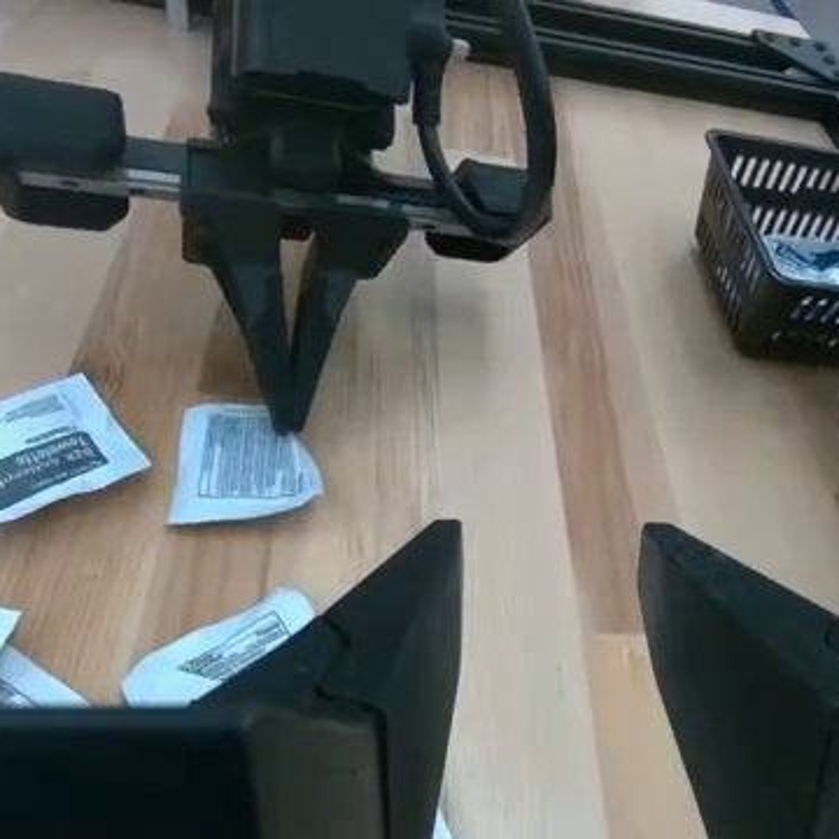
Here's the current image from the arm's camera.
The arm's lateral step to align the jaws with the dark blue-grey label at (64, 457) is 14 centimetres to the left.
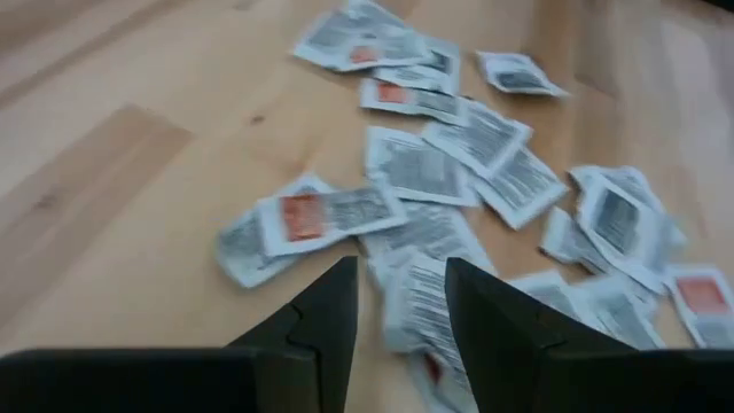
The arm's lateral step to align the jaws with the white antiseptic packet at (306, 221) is 4 centimetres to the left.
